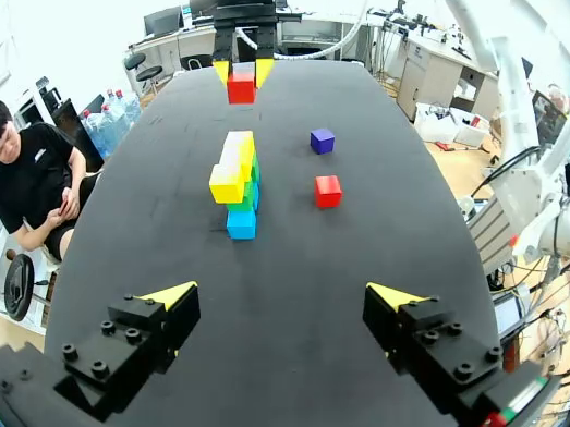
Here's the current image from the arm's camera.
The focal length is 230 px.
Hey, how wide's the yellow cube at (225,179), in centimetres? Use a full sentence. -> The width of the yellow cube at (225,179) is 3.5 cm.
For this image, determine the depth of the green cube at (246,204). (Unit: centimetres) Use a full sentence. -> From where the picture was taken, the green cube at (246,204) is about 26.4 cm away.
Need depth of the yellow cube at (225,179) from the camera. (Unit: centimetres) Use a full sentence. -> The yellow cube at (225,179) has a depth from the camera of 23.0 cm.
Please tell me the depth of the purple cube at (322,137) as seen from the camera. (Unit: centimetres) Use a full sentence. -> The distance between the lens and the purple cube at (322,137) is 35.9 cm.
